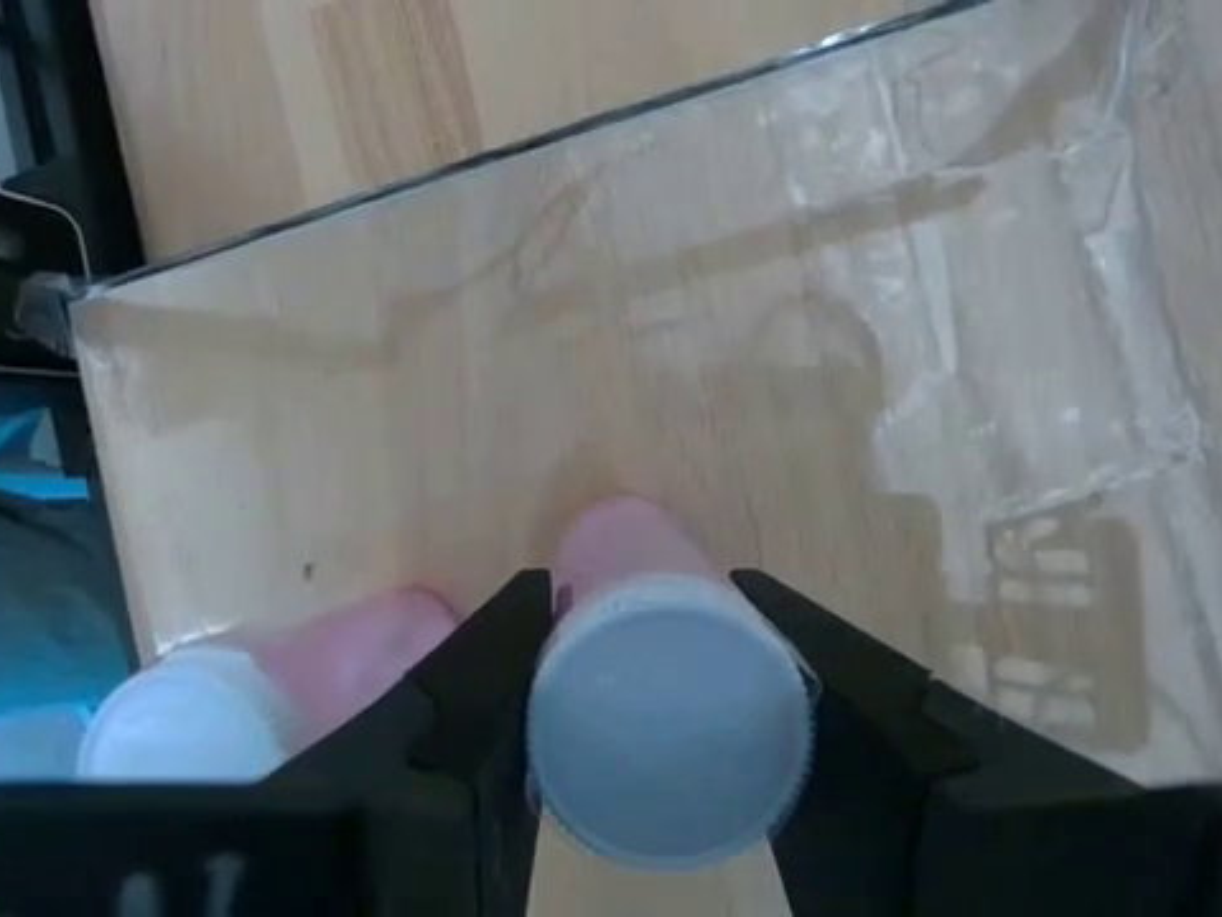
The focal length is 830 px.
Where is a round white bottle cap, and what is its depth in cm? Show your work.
Position in the image: (668, 724)
Edges: (669, 574), (669, 867)
Span in pixels = 867 − 574 = 293 px
Real span ≈ 2.6 cm
Depth = focal length × real span / span in pixels = 830 × 2.6 / 293 = 7.4 cm
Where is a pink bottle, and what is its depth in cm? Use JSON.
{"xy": [255, 689], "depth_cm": 9.2}
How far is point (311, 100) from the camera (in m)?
0.201
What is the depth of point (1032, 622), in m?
0.127
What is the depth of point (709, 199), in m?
0.136
